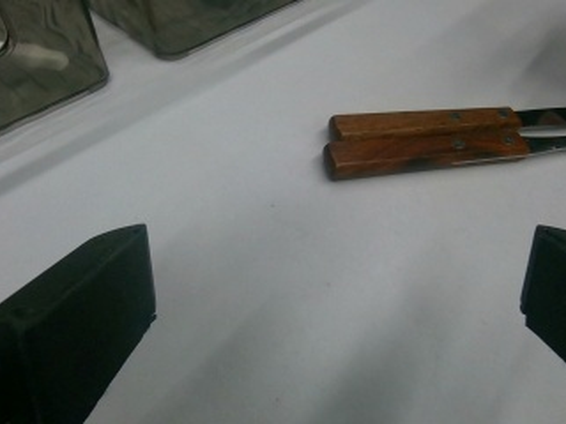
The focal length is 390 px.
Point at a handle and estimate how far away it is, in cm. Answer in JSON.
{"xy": [375, 156], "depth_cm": 16.9}
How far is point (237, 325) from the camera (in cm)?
12.8
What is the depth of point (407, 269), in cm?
14.8
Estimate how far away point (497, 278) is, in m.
0.149
